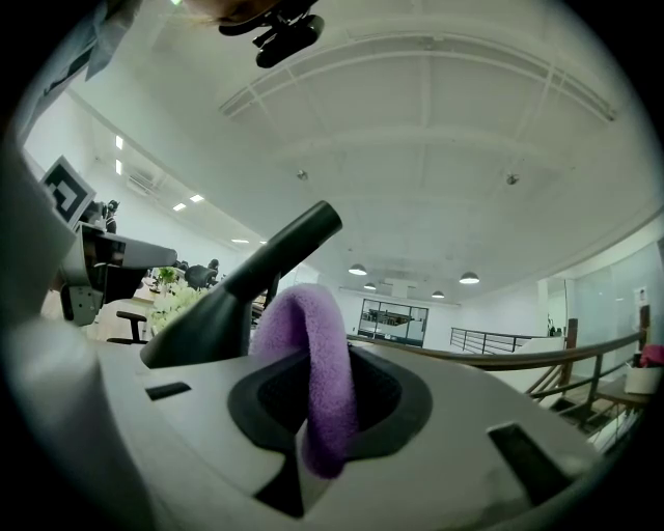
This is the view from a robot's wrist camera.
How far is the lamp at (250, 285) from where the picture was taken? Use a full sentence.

From the viewpoint of this photo, the lamp at (250, 285) is 16 cm away.

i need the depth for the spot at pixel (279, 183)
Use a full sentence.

The spot at pixel (279, 183) is at a depth of 300 cm.

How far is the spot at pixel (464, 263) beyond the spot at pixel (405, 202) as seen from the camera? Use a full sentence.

Subtracting the depth of the spot at pixel (405, 202) from that of the spot at pixel (464, 263) gives 130 cm.

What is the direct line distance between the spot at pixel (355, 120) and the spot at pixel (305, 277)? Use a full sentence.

A straight line from the spot at pixel (355, 120) to the spot at pixel (305, 277) would be 535 cm long.

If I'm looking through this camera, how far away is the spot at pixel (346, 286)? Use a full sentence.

From the viewpoint of this photo, the spot at pixel (346, 286) is 747 cm away.

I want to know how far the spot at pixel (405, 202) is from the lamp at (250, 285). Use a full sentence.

The vector from the spot at pixel (405, 202) to the lamp at (250, 285) has a length of 363 cm.

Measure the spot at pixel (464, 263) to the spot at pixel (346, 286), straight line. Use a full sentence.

Taking depth into account, the spot at pixel (464, 263) and the spot at pixel (346, 286) are 502 cm apart.

